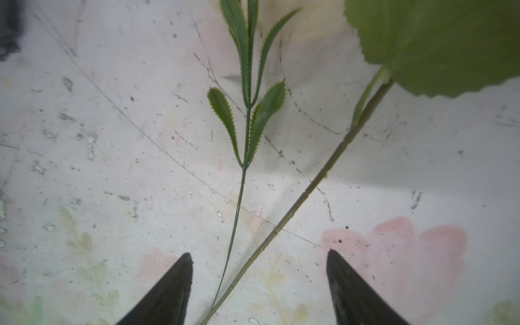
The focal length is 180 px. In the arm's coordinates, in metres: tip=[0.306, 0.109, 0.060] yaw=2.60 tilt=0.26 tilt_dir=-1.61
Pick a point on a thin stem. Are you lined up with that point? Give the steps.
Thin stem: at (298, 202)
Where the gripper would land: (267, 210)
Offset right in the image ≈ 0.025 m
Offset up in the image ≈ 0.008 m
Image right, in the arm's axes = (cos(yaw), sin(yaw)) = (cos(2.60), sin(2.60)) = (-0.857, 0.516)
Image up, in the arm's axes = (-sin(yaw), cos(yaw)) = (-0.516, -0.857)
Move = offset right * image right + offset up * image up = 0.025 * (-0.857, 0.516) + 0.008 * (-0.516, -0.857) = (-0.026, 0.006) m
New position = tip + move = (0.306, 0.109) + (-0.026, 0.006) = (0.280, 0.115) m
Distance to move = sqrt((-0.026)^2 + 0.006^2) = 0.027 m
Lined up (within 0.02 m)? 0.027 >= 0.02, so no
